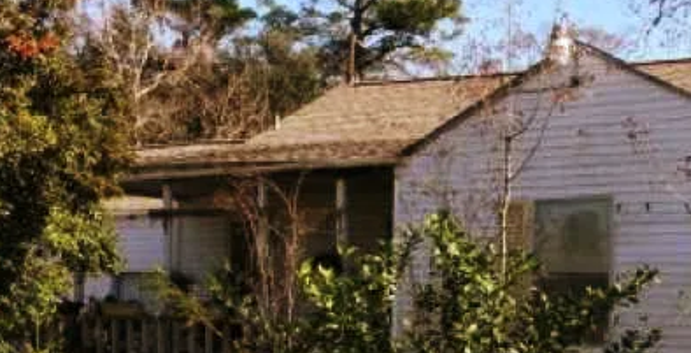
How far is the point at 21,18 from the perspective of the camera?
14.6m

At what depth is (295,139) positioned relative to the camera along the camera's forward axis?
62.5 ft

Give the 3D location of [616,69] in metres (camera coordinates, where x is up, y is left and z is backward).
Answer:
(1.21, -3.08, -14.06)

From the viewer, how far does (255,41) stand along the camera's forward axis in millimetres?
41245

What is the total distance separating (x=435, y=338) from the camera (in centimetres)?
711

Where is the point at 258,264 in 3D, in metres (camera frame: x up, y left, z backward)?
(-0.92, 0.91, -13.05)

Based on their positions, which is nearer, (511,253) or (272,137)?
(511,253)

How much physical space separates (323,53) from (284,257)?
2627 centimetres

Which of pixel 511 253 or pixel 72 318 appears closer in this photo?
pixel 511 253

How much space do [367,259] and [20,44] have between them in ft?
26.2

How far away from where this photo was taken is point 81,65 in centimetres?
1539

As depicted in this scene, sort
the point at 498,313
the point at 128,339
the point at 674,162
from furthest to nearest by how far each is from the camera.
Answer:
the point at 128,339
the point at 674,162
the point at 498,313

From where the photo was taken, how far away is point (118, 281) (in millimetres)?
22770

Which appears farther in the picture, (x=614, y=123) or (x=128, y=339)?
(x=128, y=339)

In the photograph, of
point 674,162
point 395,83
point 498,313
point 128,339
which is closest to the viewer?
point 498,313

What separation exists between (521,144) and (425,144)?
4.29 feet

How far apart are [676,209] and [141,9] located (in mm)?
27737

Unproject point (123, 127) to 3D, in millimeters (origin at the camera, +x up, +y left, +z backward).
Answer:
(588, 2672, -15122)

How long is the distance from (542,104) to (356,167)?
292 cm

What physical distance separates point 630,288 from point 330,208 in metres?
11.2

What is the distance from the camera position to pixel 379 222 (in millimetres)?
18544

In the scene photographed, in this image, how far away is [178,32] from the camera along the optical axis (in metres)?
40.7

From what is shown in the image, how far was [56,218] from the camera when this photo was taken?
14377mm
